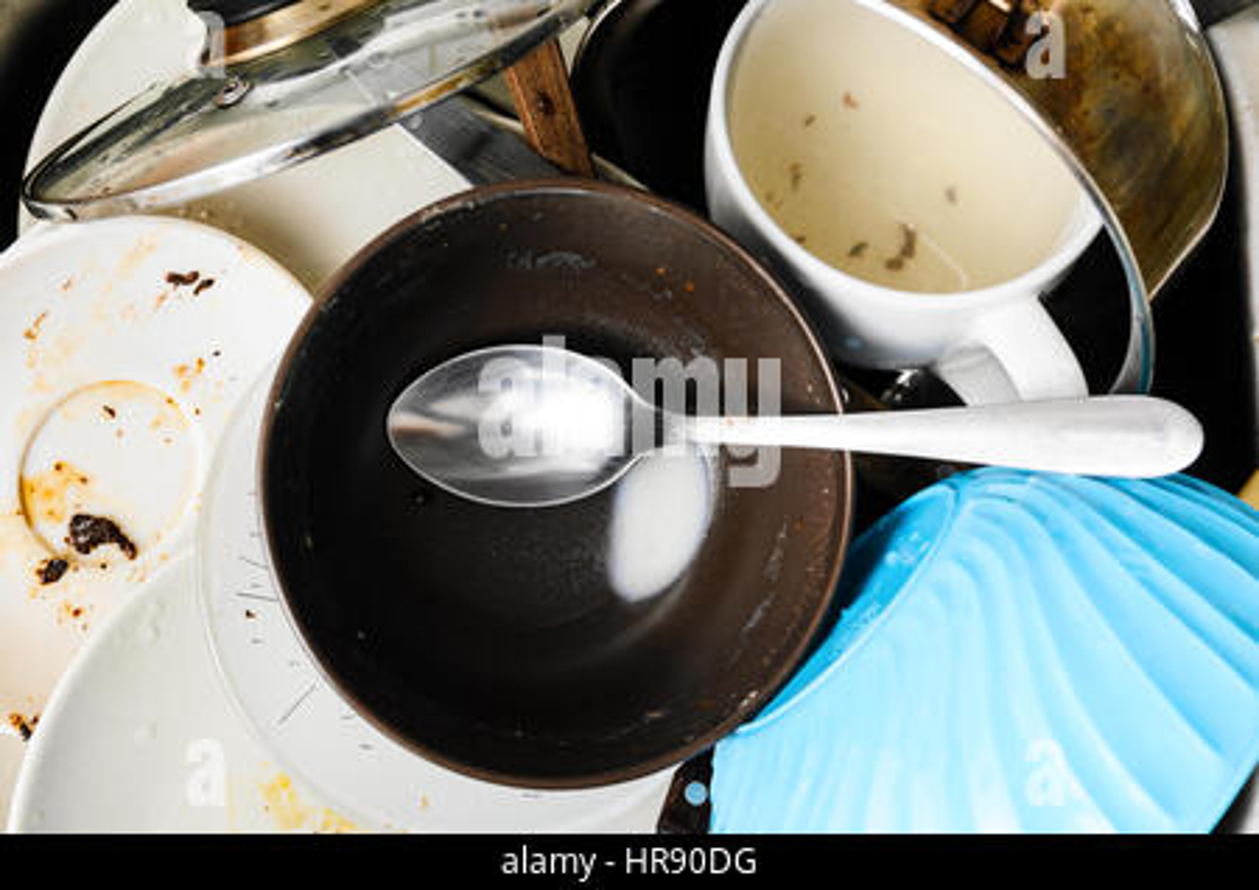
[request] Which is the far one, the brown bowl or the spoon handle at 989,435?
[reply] the brown bowl
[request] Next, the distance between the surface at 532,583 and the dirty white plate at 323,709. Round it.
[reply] 6 centimeters
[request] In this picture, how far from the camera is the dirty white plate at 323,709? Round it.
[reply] 39 centimeters
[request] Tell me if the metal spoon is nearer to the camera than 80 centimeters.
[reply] yes
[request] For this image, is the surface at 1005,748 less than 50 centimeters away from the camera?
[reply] yes
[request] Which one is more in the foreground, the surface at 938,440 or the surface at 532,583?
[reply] the surface at 938,440
